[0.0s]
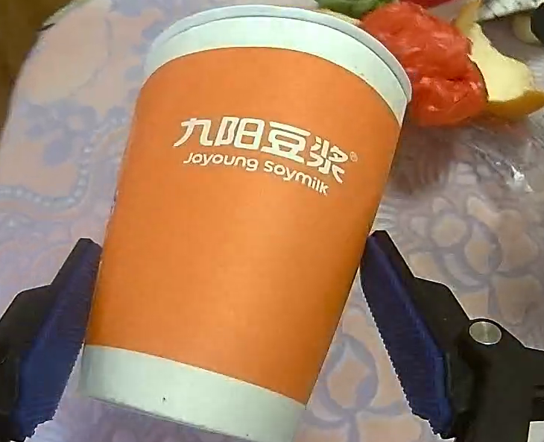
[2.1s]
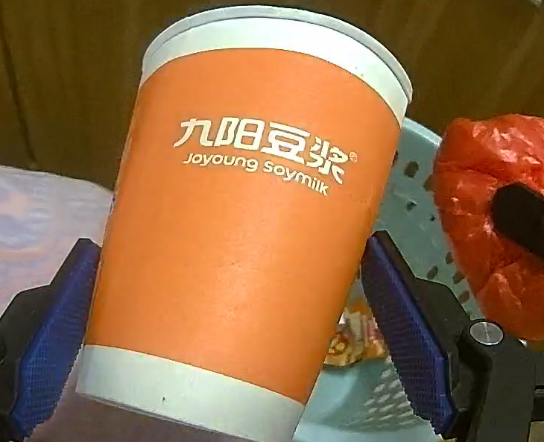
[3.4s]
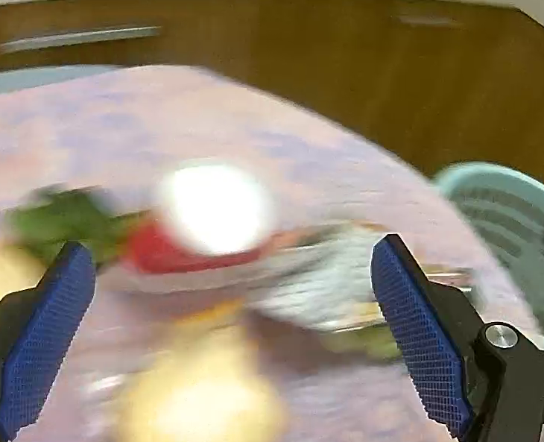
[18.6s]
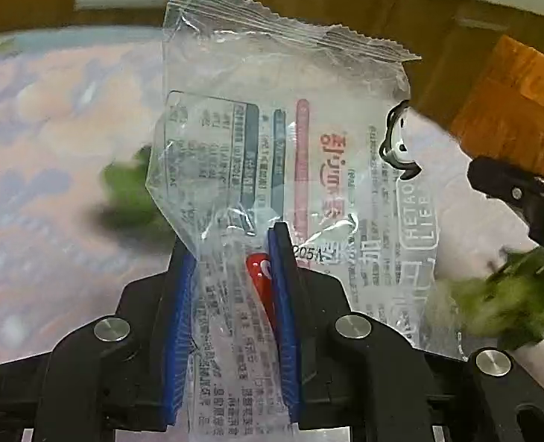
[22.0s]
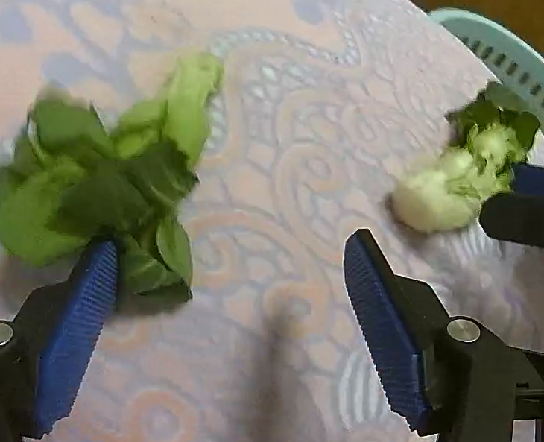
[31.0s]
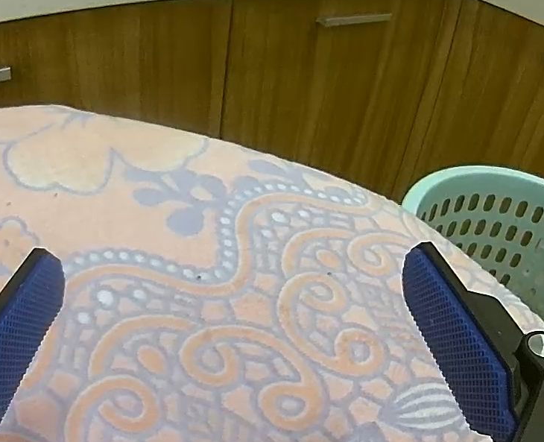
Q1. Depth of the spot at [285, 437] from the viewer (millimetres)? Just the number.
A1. 154

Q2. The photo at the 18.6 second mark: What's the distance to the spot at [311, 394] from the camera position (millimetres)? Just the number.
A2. 72

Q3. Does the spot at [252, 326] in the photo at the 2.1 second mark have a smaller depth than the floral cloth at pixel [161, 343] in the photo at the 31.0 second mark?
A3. Yes

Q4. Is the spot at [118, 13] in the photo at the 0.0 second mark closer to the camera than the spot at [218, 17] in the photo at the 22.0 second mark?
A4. No

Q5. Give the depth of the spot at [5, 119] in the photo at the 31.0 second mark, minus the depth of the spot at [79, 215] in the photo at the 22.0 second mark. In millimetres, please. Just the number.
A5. 145

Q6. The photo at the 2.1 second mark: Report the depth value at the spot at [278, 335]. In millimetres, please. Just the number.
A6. 93

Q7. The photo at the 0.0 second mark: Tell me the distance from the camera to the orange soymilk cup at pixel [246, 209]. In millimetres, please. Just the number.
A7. 95

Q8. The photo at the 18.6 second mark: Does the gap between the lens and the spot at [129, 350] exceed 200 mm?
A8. No

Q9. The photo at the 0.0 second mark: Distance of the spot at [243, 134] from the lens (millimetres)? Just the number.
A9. 97

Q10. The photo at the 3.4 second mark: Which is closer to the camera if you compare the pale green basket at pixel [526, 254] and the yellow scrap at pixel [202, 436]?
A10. yellow scrap

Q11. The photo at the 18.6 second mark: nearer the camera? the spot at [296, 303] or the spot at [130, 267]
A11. spot at [296, 303]

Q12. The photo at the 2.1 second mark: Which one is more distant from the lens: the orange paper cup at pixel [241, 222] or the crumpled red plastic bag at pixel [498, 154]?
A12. crumpled red plastic bag

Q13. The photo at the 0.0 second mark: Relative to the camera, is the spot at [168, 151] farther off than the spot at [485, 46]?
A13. No

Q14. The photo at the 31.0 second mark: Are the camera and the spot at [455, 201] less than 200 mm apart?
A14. No

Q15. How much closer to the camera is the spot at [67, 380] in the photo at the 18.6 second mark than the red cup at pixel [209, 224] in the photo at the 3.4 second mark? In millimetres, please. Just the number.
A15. 129

